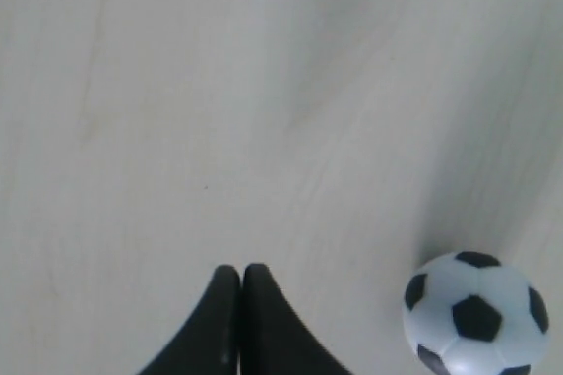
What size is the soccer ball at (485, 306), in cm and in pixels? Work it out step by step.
Actual size ≈ 3.4 cm
Edges: (432, 370), (517, 270)
Size in the image = √((517 − 432)² + (370 − 270)²) = 131 px
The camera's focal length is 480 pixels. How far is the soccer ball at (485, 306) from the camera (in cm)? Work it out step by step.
Distance = focal length × actual size / size in the image = 480 × 3.4 / 131 = 12.5 cm
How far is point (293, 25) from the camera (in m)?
0.136
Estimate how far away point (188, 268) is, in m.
0.144
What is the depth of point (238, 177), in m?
0.141
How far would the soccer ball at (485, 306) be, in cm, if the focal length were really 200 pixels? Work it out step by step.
Distance = focal length × actual size / size in the image = 200 × 3.4 / 131 = 5.2 cm
